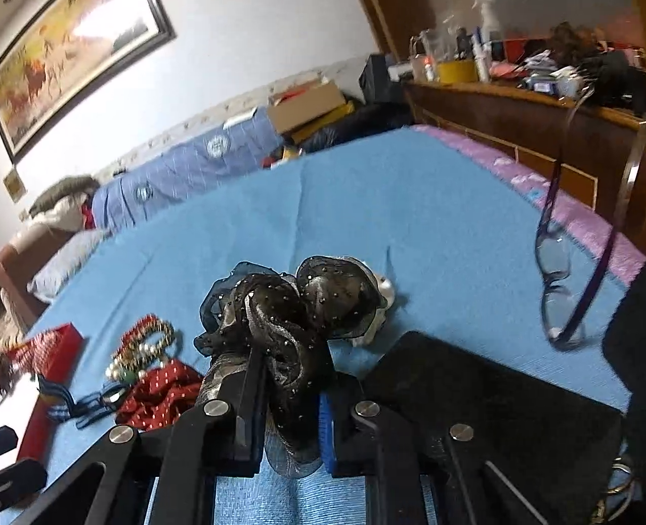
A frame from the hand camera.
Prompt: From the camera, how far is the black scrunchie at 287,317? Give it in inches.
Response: It's about 4.1 inches away.

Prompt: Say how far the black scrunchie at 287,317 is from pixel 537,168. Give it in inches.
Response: I get 23.2 inches.

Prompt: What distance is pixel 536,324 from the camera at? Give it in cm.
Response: 17.8 centimeters.

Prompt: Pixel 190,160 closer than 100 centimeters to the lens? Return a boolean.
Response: False

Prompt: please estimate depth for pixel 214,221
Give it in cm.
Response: The depth is 52.9 centimeters.

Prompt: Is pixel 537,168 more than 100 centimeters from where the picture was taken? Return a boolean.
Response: False

